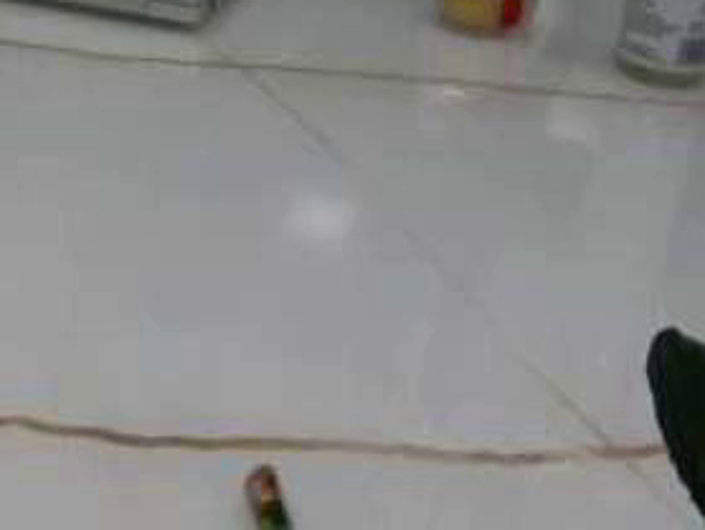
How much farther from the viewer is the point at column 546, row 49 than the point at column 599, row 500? Around 29.8 centimetres
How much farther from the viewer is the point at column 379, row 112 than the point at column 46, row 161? Around 7.5 centimetres
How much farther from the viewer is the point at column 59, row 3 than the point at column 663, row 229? Around 16.0 centimetres
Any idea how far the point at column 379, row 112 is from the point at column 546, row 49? Around 15.1 centimetres
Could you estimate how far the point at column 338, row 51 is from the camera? Around 51.4 centimetres
